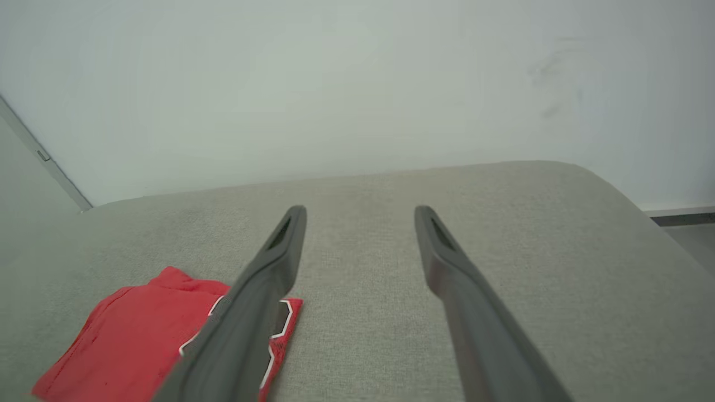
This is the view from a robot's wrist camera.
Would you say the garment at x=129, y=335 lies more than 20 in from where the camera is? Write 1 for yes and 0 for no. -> 0
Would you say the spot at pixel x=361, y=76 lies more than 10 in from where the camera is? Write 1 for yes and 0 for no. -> 1
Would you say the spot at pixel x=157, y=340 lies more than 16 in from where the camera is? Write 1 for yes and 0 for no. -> 0
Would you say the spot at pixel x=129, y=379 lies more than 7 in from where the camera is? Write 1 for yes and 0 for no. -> 1
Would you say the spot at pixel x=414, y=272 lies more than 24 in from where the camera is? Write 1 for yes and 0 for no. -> 0
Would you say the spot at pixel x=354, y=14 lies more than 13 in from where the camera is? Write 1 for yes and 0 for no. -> 1
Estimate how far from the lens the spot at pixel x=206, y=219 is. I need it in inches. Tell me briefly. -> The distance between the lens and the spot at pixel x=206, y=219 is 18.4 in.
